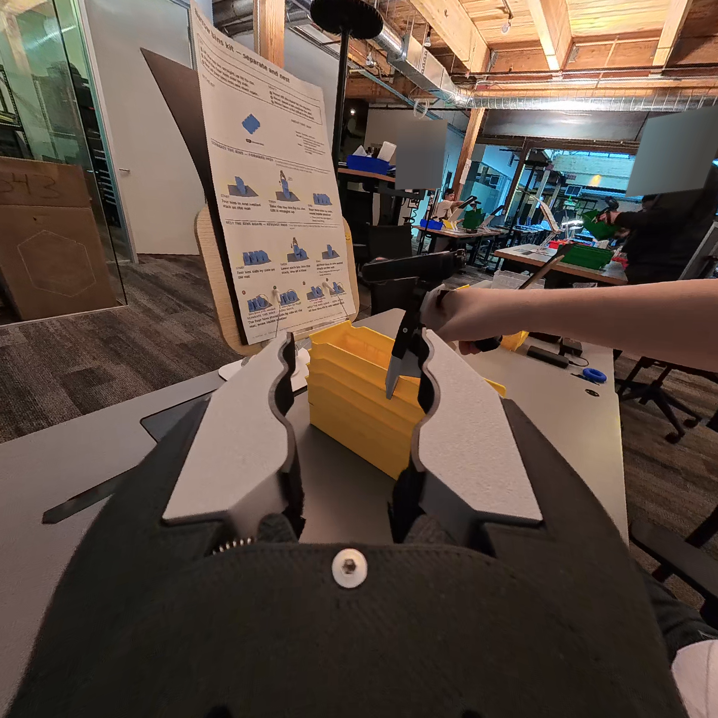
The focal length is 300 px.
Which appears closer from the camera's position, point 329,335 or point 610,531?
point 610,531

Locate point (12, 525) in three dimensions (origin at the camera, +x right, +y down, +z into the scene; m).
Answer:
(-0.389, 0.187, 0.339)

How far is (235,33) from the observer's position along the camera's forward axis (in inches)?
138.29

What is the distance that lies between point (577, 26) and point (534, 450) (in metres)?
6.77

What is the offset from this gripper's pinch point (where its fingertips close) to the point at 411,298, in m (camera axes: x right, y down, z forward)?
(0.064, -0.057, 0.206)

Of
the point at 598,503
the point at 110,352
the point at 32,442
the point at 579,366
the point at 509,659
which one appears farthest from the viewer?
the point at 110,352

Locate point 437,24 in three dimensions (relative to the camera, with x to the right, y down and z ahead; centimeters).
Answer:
(100.7, -430.0, 387.2)

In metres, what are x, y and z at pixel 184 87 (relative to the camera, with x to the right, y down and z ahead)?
(-0.249, -0.386, 0.428)

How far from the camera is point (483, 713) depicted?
0.04 metres

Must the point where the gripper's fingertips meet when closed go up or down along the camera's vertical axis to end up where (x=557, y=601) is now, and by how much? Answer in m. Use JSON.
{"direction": "down", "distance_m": 0.054}

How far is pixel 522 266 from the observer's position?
6.913ft

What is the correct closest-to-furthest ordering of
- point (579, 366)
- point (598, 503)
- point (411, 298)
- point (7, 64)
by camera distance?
1. point (598, 503)
2. point (411, 298)
3. point (579, 366)
4. point (7, 64)

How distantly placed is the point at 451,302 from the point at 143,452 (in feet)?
1.60

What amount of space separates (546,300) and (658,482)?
2.02 meters

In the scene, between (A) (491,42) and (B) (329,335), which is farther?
(A) (491,42)

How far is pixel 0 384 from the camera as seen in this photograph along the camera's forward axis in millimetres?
1490

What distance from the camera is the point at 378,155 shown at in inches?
93.89

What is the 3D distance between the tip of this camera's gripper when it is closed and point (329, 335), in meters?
0.35

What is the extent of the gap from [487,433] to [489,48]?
7.39 meters

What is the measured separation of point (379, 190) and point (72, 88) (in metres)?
2.81

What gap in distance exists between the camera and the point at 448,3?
12.596ft

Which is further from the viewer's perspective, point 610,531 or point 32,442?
point 32,442

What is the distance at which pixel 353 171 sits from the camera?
2.40 m

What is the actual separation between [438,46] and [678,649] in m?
6.97

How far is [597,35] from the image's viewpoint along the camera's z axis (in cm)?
422.8

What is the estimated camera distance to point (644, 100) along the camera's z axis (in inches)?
164.35

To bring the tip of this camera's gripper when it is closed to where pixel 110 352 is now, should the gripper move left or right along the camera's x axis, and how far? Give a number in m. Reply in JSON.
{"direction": "left", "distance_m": 1.539}
